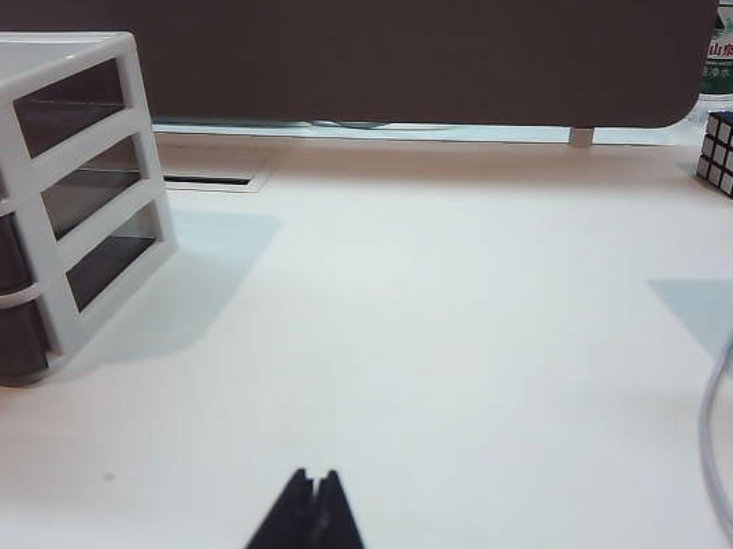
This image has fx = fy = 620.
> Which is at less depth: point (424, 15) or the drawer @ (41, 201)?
The drawer @ (41, 201).
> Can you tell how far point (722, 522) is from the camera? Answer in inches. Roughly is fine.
11 in.
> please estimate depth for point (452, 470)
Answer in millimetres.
294 mm.
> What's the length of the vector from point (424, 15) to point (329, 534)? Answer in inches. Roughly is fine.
22 in.
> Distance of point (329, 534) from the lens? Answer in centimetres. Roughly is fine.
8 cm.
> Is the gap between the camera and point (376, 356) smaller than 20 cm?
No.
